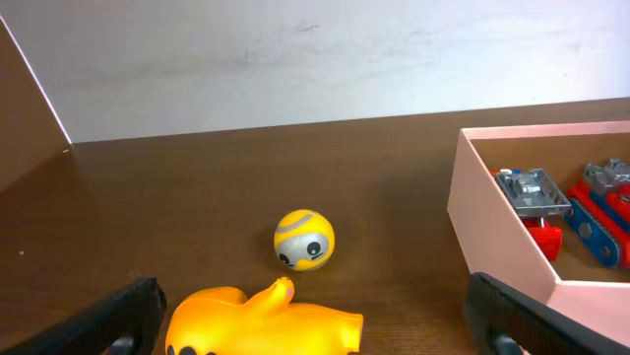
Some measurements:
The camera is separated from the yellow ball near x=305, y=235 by 0.294 m.
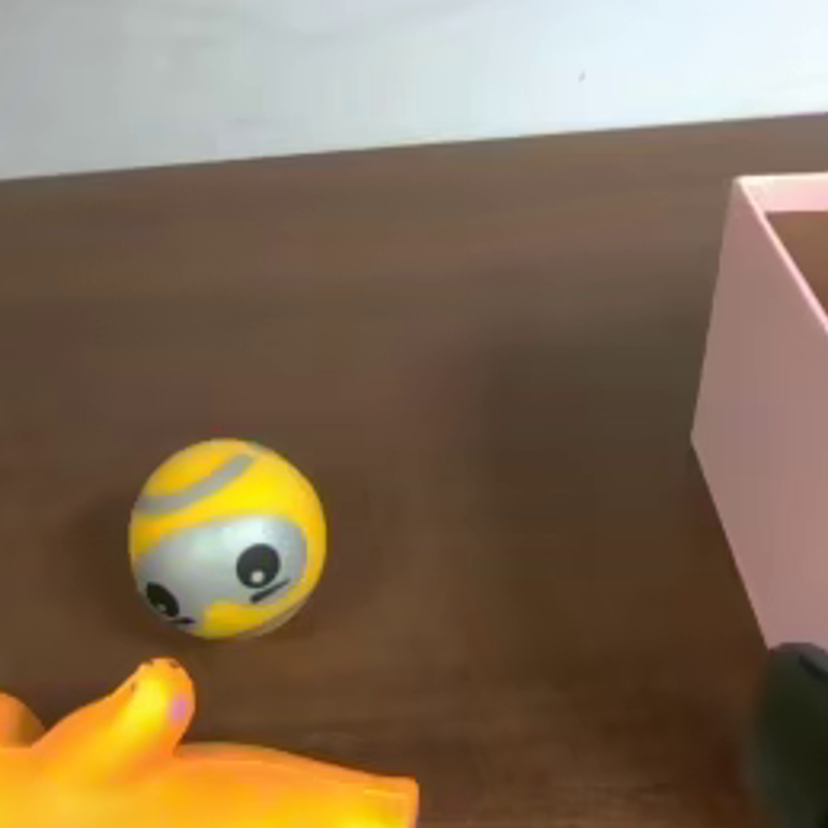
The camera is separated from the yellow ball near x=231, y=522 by 0.294 m.
